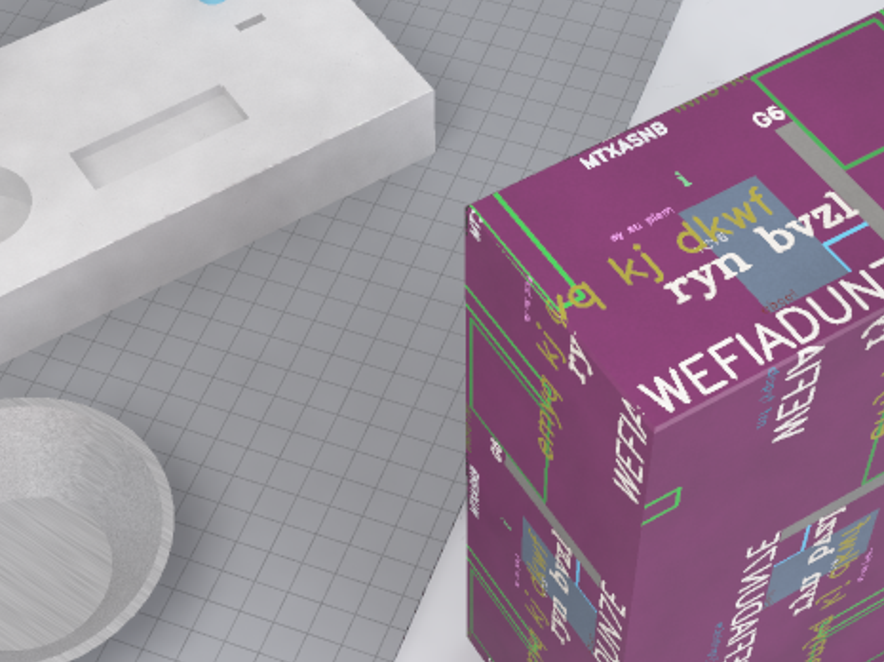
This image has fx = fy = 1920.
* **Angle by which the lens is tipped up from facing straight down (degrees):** 38
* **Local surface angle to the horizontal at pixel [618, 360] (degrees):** 0
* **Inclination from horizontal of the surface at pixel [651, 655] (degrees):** 90
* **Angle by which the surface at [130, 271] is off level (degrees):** 90
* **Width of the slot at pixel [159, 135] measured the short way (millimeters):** 22
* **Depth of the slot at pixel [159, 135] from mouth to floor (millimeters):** 6
